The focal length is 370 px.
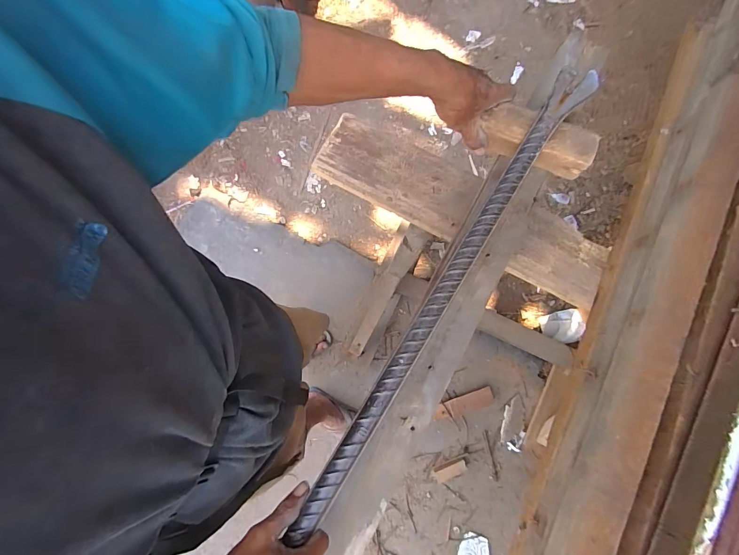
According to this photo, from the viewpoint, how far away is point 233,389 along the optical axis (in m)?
0.375

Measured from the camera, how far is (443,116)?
1.550 ft

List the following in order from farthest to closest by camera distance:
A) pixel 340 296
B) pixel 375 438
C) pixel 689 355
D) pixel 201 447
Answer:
pixel 340 296
pixel 689 355
pixel 375 438
pixel 201 447

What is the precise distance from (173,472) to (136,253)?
172 mm

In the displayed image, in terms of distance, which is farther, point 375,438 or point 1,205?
point 375,438

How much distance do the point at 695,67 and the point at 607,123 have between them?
94.4 centimetres

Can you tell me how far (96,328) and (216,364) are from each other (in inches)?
5.58

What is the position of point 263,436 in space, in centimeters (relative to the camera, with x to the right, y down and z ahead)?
(-11.6, 17.5, 40.9)

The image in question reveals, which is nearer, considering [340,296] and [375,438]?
[375,438]

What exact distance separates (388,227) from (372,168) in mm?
738

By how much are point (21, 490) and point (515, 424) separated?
1.351m

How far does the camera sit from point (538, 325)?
1336 mm

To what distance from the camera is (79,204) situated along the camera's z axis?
19.1cm

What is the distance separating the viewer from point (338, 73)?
36.9 centimetres

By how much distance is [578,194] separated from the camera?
56.34 inches

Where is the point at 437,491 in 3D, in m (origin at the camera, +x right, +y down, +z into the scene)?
(0.226, 0.709, 1.236)

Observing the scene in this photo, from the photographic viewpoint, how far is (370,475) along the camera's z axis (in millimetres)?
466

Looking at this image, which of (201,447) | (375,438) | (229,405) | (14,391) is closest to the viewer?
(14,391)

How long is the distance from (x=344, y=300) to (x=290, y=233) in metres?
0.328

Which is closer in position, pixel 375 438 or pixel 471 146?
pixel 375 438

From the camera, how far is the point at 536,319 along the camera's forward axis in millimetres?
1351

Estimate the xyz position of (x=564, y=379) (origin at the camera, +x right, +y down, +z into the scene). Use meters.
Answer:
(0.671, 0.351, 1.278)

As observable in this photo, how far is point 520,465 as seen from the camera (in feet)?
4.084
